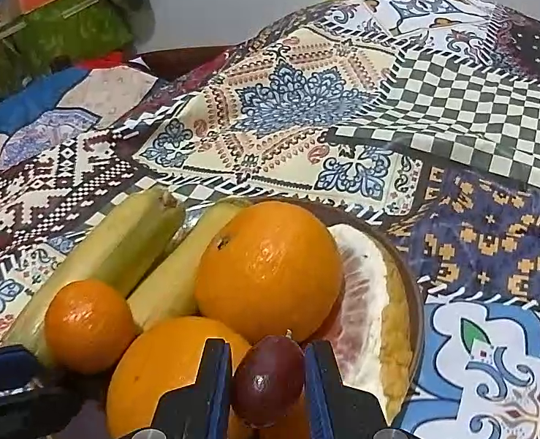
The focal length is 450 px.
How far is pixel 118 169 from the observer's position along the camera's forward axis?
0.370m

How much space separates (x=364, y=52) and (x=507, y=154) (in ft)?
0.702

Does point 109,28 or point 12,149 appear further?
point 109,28

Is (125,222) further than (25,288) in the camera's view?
No

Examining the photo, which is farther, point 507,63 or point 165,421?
point 507,63

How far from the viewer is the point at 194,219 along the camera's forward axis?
29.1 cm

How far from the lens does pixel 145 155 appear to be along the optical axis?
1.288ft

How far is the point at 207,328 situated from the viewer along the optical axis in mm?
155

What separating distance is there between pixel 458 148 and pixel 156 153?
10.04 inches

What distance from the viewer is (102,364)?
15.8cm

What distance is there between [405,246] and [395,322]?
79 mm

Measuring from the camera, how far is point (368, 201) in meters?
0.299

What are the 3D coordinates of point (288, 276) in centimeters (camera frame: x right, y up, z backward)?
(0.7, -2.2, -17.1)

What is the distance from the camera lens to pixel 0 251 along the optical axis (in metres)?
0.285

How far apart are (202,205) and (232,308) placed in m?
0.166

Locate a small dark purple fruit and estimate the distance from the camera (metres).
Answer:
[269, 380], 0.115 metres

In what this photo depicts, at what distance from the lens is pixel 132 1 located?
1481 mm

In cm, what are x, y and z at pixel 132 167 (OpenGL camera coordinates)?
(-11.8, 4.5, -37.6)

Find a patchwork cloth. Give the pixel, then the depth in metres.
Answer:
(539, 405), 0.155 metres
